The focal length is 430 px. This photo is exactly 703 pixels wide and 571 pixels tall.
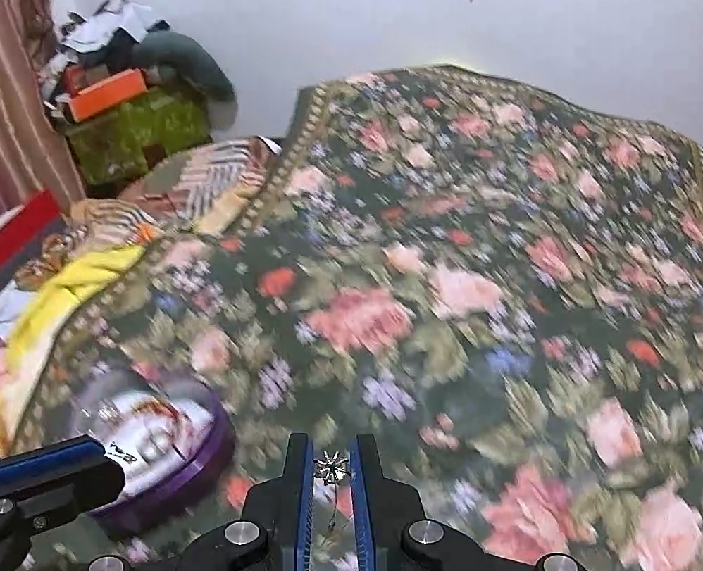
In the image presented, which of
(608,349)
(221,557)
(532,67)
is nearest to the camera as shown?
(221,557)

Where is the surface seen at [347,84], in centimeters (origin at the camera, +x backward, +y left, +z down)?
(-68.6, 0.2, -34.2)

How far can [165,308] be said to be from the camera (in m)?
0.329

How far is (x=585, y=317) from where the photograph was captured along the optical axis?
269 millimetres

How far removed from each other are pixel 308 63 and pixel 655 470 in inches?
63.76

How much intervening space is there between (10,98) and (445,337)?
1907 millimetres

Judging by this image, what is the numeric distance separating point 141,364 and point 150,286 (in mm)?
90

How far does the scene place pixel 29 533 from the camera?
0.299 feet

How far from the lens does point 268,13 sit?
137.0cm

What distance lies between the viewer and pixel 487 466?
201mm

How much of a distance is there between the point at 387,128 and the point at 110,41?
1.244m

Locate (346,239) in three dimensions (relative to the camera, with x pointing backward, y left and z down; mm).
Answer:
(-388, 5, -41)

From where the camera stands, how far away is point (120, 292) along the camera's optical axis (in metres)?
0.367

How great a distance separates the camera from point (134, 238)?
0.796 m

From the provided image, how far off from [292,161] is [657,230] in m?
0.542

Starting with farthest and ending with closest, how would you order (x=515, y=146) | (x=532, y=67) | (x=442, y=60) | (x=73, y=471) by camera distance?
1. (x=442, y=60)
2. (x=532, y=67)
3. (x=515, y=146)
4. (x=73, y=471)

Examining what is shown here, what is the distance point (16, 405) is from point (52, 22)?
2.085 meters

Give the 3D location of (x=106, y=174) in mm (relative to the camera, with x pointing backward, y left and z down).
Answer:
(-1512, 963, -473)

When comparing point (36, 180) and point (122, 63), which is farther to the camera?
point (36, 180)

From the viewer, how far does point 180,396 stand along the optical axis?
0.231 m

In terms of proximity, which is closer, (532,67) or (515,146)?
(515,146)

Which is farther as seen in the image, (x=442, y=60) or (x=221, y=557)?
(x=442, y=60)

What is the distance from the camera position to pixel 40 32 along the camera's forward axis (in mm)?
1375
